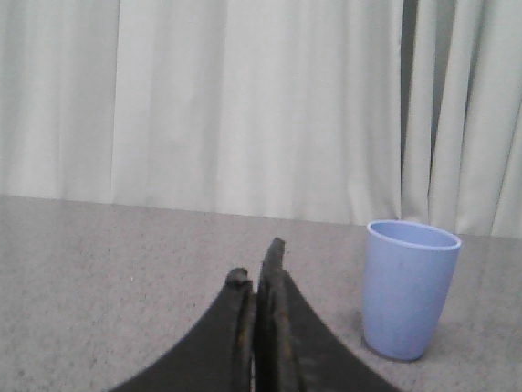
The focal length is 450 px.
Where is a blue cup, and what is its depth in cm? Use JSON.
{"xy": [412, 256], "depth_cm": 35.9}
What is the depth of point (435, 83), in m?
0.783
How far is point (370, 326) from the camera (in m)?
0.399
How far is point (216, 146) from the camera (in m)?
0.777
